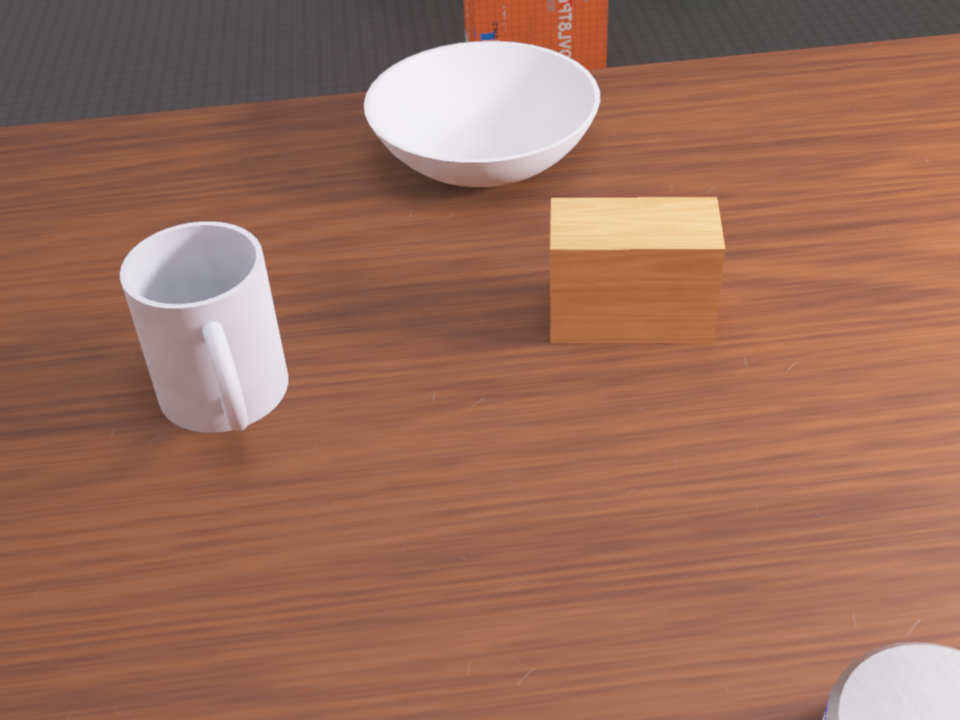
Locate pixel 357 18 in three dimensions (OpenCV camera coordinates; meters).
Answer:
(-0.290, -0.808, 2.833)

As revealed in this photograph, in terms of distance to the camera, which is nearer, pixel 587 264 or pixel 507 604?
pixel 507 604

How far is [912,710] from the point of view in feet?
1.53

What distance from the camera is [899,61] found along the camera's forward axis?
909mm

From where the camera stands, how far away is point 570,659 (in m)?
0.53

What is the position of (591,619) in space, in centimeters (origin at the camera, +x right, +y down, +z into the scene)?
(5.1, 11.8, 54.6)

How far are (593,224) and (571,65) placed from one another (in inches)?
8.73

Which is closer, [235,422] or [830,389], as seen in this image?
[235,422]

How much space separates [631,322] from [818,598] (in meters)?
0.19

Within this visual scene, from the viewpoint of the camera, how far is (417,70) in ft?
2.80

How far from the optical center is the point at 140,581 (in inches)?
22.57

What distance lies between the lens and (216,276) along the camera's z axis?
662 mm

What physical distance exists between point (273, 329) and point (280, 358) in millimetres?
22

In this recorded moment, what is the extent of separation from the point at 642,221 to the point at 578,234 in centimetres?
3.7

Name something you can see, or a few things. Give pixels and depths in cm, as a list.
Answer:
- bowl [482,111]: 86.6 cm

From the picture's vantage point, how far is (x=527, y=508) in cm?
59.7

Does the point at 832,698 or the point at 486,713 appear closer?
the point at 832,698

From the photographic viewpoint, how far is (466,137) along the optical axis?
84.8 cm
